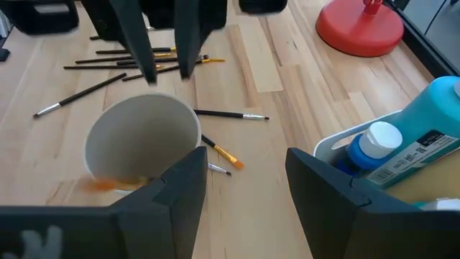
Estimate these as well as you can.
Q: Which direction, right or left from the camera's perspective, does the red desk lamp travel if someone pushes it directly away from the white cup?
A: right
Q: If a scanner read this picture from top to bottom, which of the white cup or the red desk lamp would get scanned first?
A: the red desk lamp
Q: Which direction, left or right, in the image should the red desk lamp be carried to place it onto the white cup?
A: left
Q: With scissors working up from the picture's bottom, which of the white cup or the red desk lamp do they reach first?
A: the white cup
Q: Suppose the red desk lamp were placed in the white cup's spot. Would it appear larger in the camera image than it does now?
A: yes
